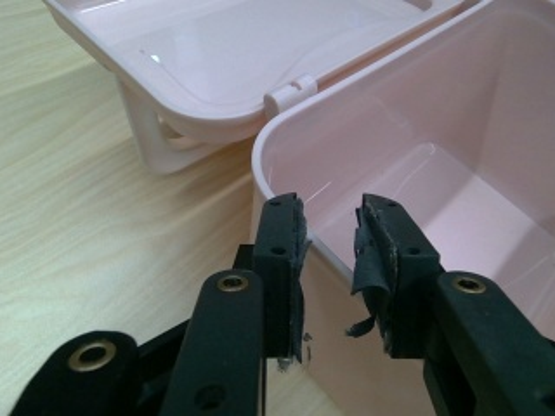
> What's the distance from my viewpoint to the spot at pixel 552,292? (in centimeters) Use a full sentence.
The spot at pixel 552,292 has a depth from the camera of 24.6 centimeters.
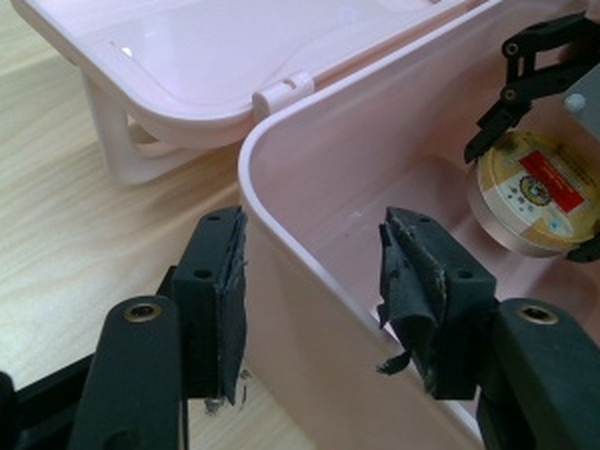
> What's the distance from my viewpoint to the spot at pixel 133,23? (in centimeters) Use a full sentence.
The spot at pixel 133,23 has a depth from the camera of 19.8 centimeters.
